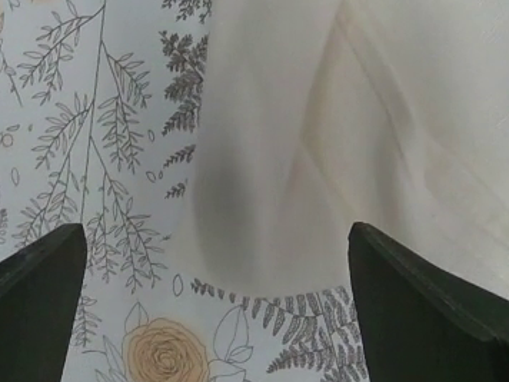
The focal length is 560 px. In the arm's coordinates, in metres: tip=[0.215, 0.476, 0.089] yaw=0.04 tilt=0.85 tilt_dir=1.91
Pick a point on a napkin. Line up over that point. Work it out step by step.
Napkin: pixel (479, 29)
Spot straight below the gripper: (264, 208)
Offset right in the image ≈ 0.069 m
Offset up in the image ≈ 0.060 m
Image right, in the arm's axes = (cos(yaw), sin(yaw)) = (cos(0.04), sin(0.04)) = (0.999, 0.040)
Image up, in the arm's axes = (-sin(yaw), cos(yaw)) = (-0.040, 0.999)
Move = offset right × image right + offset up × image up = 0.069 × (0.999, 0.040) + 0.060 × (-0.040, 0.999) = (0.067, 0.063) m
Target = tip + move = (0.215, 0.476) + (0.067, 0.063) = (0.282, 0.539) m
Distance to move = √(0.067² + 0.063²) = 0.092 m
Lined up before the move (within 0.02 m)? 0.092 ≥ 0.02, so no
